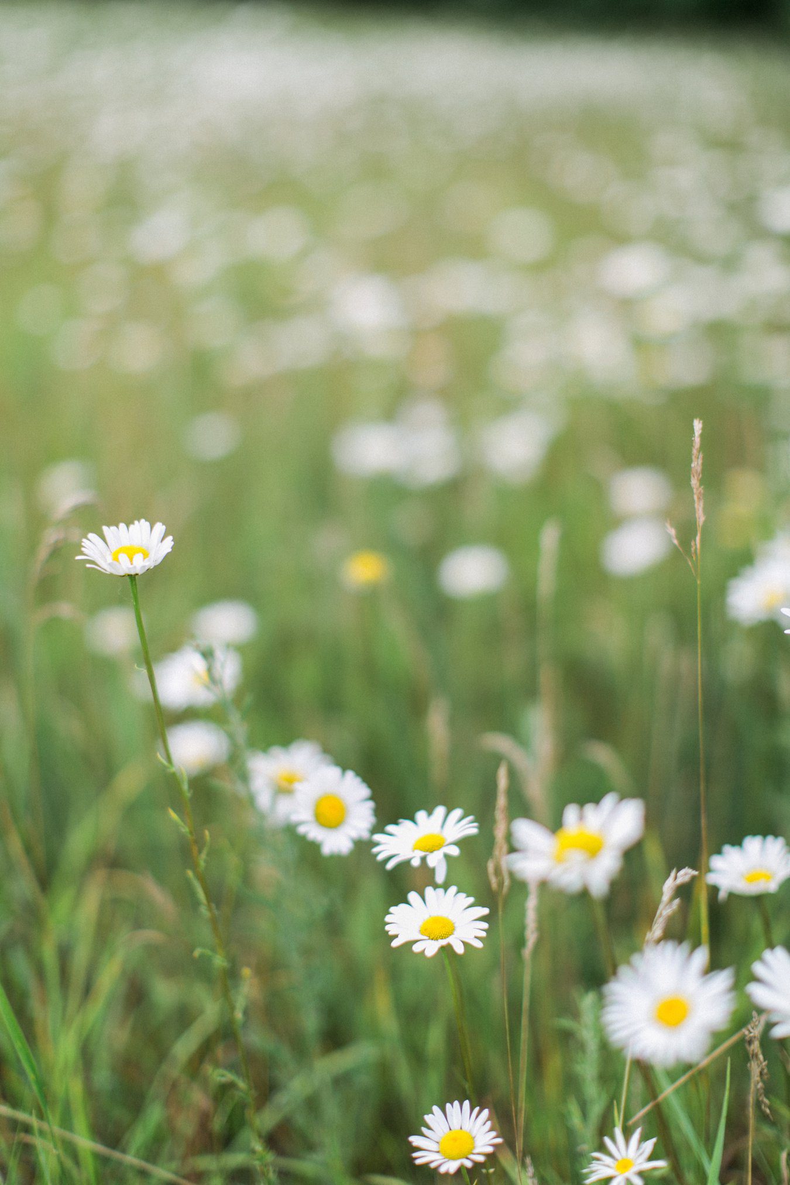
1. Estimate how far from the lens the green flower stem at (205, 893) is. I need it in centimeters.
Roughly 53.3 centimeters
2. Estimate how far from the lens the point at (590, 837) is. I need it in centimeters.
Roughly 54.3 centimeters
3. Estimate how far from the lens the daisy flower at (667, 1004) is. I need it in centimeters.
Roughly 44.5 centimeters
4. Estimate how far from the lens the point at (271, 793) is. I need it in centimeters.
Roughly 67.0 centimeters
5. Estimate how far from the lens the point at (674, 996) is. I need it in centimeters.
Roughly 44.4 centimeters
